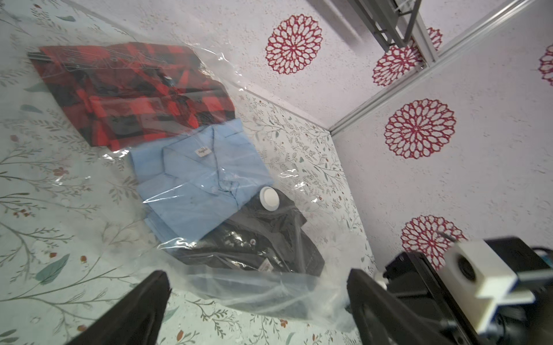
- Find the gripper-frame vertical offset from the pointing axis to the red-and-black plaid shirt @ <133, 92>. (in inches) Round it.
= up 2
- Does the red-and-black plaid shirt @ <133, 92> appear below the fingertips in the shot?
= no
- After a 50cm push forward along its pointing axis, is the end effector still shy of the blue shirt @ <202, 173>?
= no
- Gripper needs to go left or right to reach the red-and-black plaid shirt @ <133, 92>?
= left
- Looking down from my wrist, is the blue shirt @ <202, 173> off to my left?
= yes
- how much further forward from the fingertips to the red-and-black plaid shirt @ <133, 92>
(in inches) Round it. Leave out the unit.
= 12
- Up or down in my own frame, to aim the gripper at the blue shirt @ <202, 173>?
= down
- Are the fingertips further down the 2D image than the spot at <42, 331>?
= no
